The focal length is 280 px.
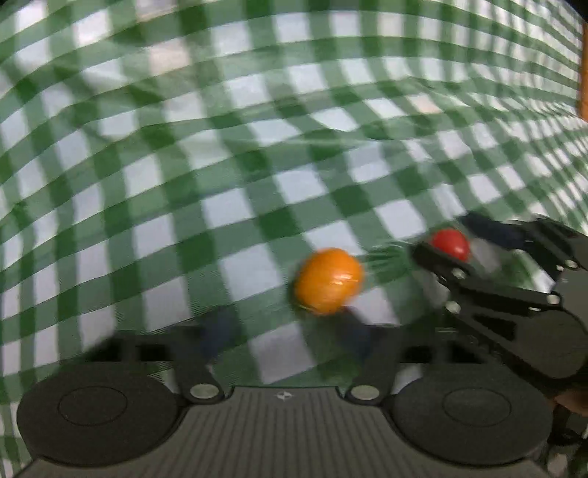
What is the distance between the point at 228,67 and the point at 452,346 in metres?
0.260

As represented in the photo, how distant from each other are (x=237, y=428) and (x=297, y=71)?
0.899 feet

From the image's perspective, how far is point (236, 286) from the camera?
17.1 cm

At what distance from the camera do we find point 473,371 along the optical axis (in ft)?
0.191

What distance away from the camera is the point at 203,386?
61 mm

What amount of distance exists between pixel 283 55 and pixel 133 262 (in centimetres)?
22.6

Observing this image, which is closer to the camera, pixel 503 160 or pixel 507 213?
pixel 507 213

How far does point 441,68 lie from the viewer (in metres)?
0.261

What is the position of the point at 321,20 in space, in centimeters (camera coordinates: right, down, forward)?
(3.3, -22.2, 20.1)

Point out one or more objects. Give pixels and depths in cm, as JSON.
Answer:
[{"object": "orange fruit", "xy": [328, 281], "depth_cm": 15.4}, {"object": "checked tablecloth", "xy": [257, 129], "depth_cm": 21.2}, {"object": "checked cloth", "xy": [184, 147], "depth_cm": 20.4}]

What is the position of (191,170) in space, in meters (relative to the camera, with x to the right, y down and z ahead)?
(-0.077, -0.060, 0.206)

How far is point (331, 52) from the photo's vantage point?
0.748ft

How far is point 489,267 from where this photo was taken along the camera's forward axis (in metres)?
0.172

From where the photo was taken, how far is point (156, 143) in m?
0.200

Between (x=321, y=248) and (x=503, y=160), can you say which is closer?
(x=321, y=248)

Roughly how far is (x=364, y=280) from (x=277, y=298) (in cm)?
5.8

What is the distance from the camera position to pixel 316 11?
7.61 inches

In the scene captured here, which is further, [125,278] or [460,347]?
[125,278]
